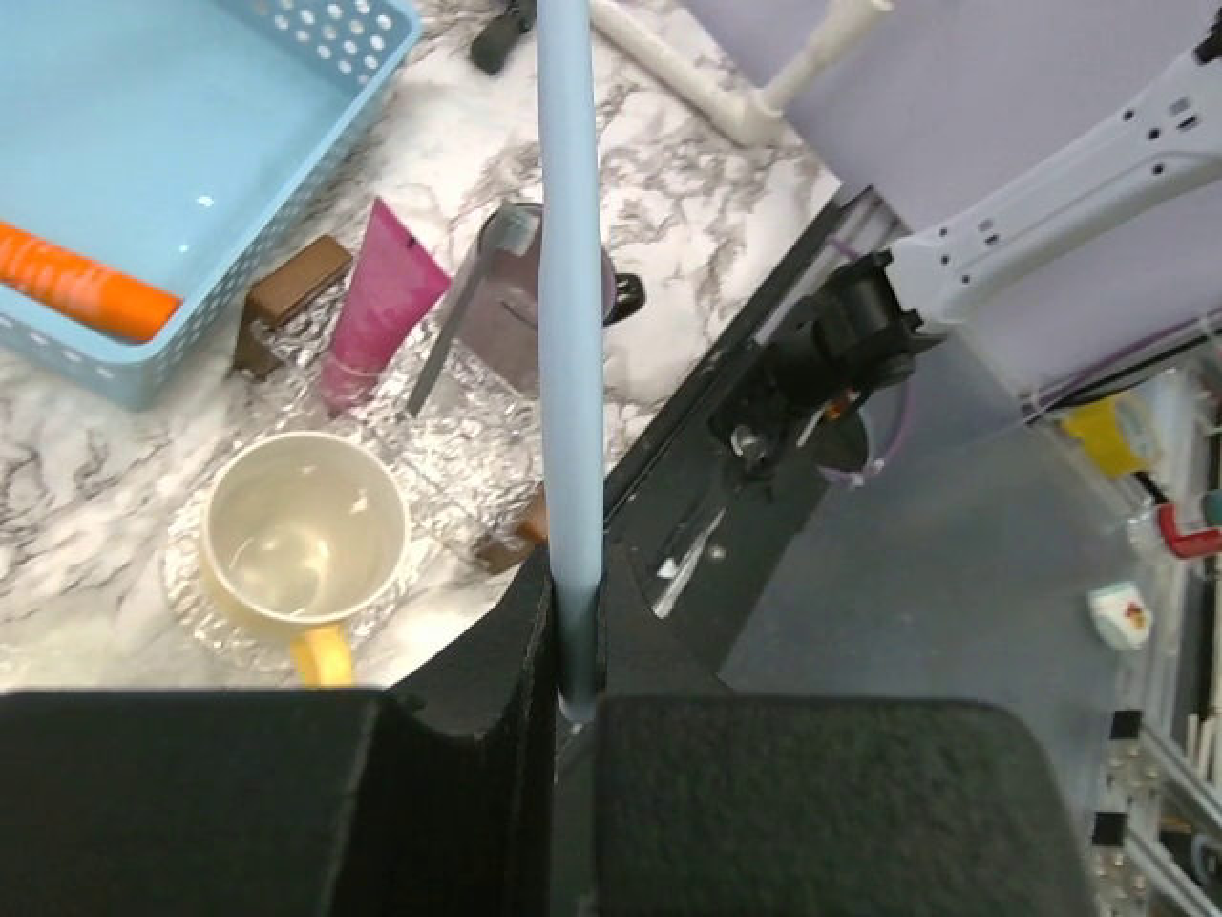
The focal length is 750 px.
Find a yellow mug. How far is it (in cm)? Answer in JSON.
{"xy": [302, 539], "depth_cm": 39.6}
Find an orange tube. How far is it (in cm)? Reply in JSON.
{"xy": [107, 300], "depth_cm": 36.4}
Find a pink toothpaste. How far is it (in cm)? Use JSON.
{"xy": [401, 281], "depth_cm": 32.1}
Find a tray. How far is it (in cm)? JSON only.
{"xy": [176, 132], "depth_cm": 43.8}
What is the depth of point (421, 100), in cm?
54.5
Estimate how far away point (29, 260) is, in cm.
35.4
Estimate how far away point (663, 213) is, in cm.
63.7
